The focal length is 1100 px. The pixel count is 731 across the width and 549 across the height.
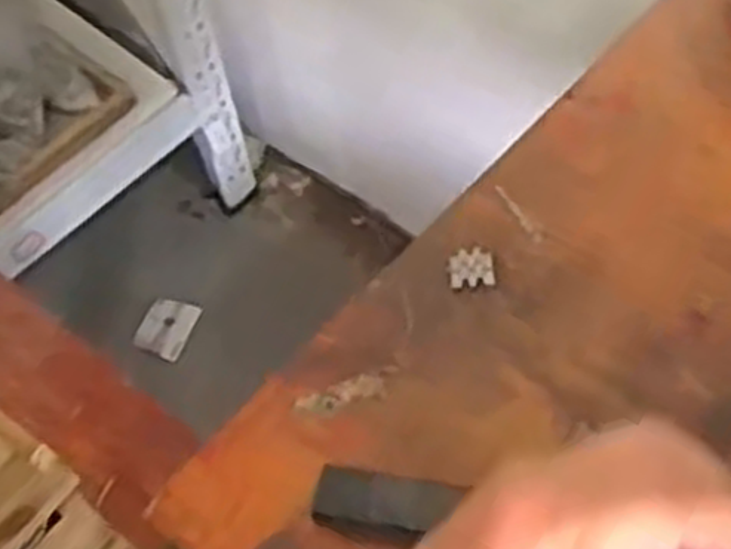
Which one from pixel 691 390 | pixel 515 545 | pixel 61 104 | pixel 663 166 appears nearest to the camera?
pixel 515 545

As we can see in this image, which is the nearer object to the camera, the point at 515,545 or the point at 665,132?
the point at 515,545

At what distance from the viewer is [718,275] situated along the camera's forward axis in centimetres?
43.8

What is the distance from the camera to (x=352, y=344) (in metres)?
0.442

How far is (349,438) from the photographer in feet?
1.370

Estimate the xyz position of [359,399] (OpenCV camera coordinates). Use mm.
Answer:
(-2, 49, 432)

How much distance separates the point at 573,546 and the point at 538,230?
0.214 metres

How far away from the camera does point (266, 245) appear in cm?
138.8

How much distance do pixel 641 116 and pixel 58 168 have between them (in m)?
0.792

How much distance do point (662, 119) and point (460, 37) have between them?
58.4 cm

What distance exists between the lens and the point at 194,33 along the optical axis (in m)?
1.153

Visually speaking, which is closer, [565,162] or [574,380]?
[574,380]

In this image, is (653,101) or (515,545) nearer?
(515,545)

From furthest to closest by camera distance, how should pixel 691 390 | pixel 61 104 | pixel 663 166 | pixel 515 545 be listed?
pixel 61 104
pixel 663 166
pixel 691 390
pixel 515 545

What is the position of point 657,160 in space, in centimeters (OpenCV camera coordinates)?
(12.8, -5.0, 47.3)

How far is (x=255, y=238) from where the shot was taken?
4.558 ft

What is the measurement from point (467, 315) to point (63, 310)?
40.39 inches

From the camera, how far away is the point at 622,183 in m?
0.467

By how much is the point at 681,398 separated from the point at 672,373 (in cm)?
1.1

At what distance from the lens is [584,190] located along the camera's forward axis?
1.532 feet

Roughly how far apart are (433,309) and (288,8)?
2.524ft

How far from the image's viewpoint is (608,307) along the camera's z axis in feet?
1.440

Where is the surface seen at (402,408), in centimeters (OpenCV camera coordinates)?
(1.4, 5.1, 41.9)
